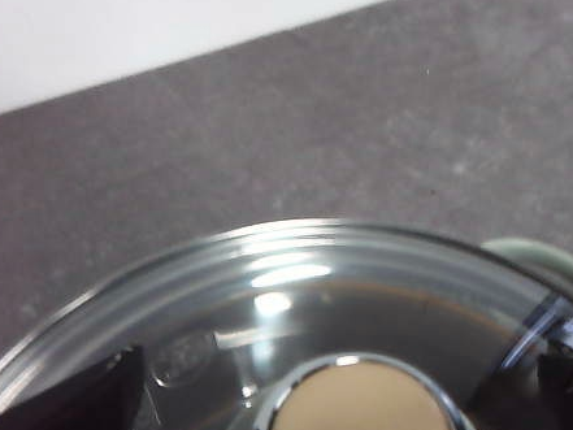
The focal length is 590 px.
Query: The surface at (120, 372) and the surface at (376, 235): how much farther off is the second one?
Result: 0.126 m
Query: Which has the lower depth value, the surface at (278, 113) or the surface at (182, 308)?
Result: The surface at (182, 308)
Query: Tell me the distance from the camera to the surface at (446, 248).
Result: 0.240 m
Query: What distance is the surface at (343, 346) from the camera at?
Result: 0.235 m
